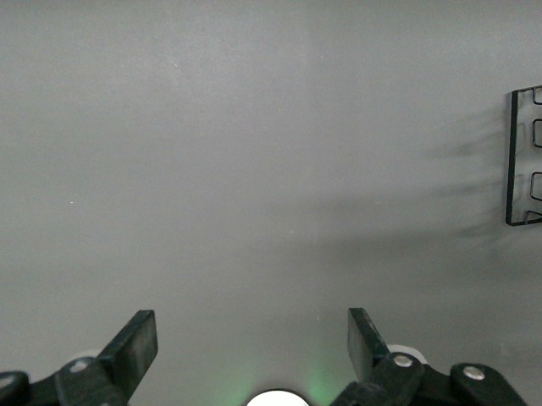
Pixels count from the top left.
**Could you estimate how far the surface at <435, 49> is from the camera? Answer in a sentence.**
Judging by eye, the surface at <435, 49> is 0.499m from the camera.

**Find the distance between the surface at <66, 340> and the camera. Answer in a sentence.**
The camera is separated from the surface at <66, 340> by 0.644m.

**Camera distance of the surface at <360, 45>? Answer in a sentence.**
Measured from the camera, the surface at <360, 45> is 0.499m away.

**Give me the range from the camera to the surface at <471, 244>. Answer in a sentence.**
Measured from the camera, the surface at <471, 244> is 0.580m away.

